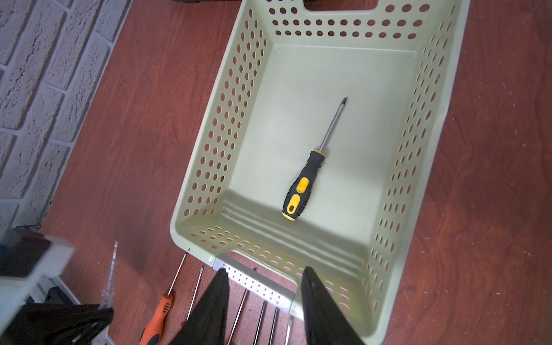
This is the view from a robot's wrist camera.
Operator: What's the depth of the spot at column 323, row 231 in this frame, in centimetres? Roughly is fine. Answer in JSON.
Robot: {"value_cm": 23}
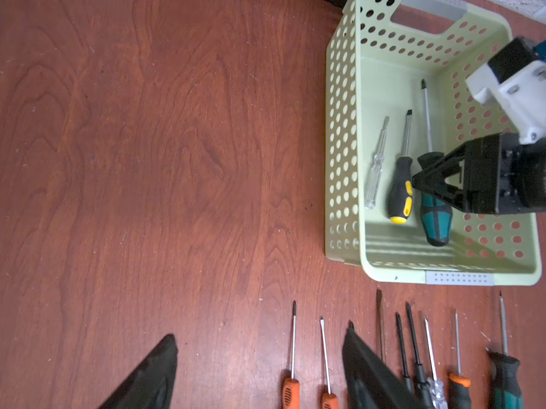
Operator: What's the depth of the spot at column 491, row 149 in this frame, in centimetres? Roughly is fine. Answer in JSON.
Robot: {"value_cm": 22}
